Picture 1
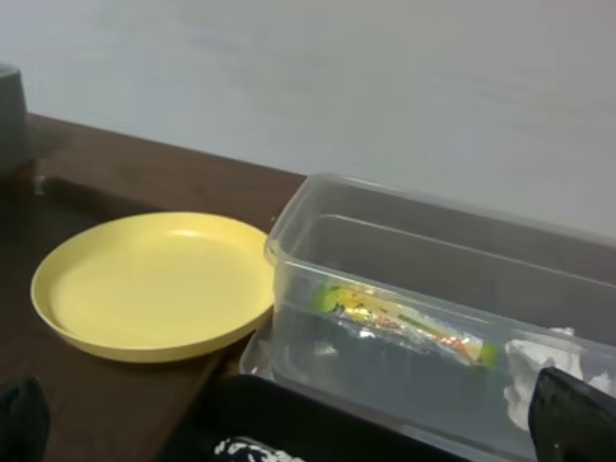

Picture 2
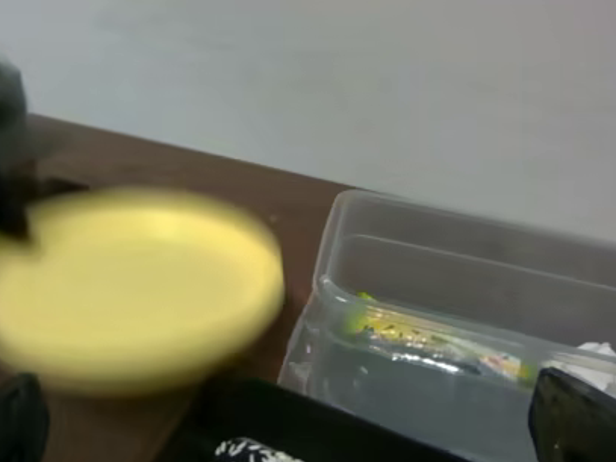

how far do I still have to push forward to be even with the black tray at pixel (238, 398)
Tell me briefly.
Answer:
The black tray at pixel (238, 398) is 149 mm ahead.
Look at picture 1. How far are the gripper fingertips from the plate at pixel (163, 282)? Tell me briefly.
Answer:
About 313 mm from the plate at pixel (163, 282).
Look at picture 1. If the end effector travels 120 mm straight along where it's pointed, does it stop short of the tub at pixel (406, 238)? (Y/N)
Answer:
Y
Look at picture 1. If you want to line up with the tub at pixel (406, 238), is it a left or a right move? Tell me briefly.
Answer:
Should be right.
